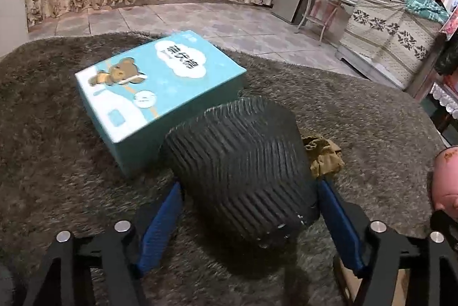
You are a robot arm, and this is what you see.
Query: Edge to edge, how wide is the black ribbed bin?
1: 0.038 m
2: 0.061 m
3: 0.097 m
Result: 2
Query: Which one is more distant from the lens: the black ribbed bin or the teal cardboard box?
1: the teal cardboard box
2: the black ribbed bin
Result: 1
